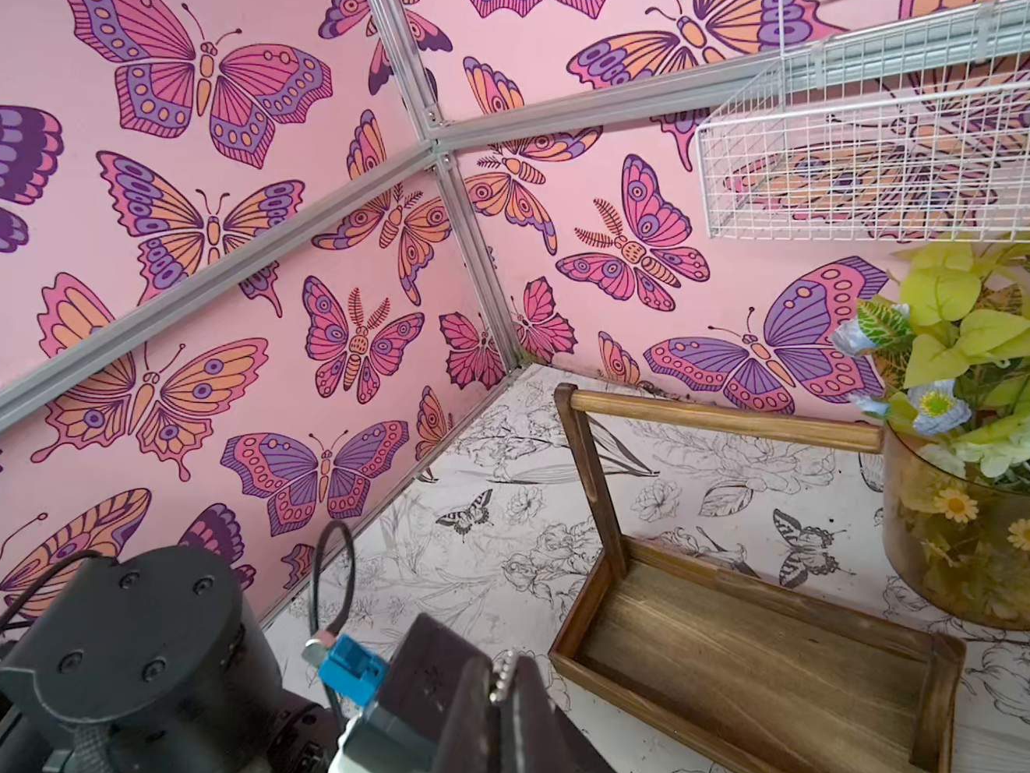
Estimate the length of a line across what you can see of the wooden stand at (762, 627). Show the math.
Real size ~ 32.0 cm
Edges: (571, 609), (963, 647)
Size in pixels = sqrt((963 - 571)**2 + (647 - 609)**2) = 394 px
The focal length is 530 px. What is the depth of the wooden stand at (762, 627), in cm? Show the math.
Depth = focal length * real size / size in pixels = 530 * 32.0 / 394 = 43.0 cm
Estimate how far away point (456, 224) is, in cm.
89.8
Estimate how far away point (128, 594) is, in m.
0.182
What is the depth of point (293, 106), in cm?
69.6
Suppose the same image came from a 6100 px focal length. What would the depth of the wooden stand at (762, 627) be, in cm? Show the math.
Depth = focal length * real size / size in pixels = 6100 * 32.0 / 394 = 495.4 cm
